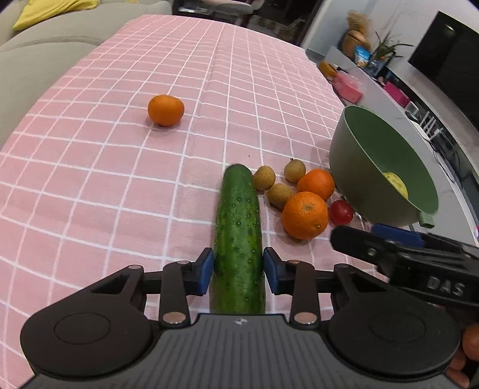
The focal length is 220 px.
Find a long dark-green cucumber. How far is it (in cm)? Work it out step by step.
Location: (238, 227)
Edge pixels: (214, 239), (261, 239)
Apparent span = 261 - 214 = 47 px
Physical span: about 3.3 cm
Depth = focal length * physical span / apparent span = 220 * 3.3 / 47 = 15.4 cm
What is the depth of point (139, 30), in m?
0.45
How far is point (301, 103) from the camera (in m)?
0.40
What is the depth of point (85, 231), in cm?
15.8
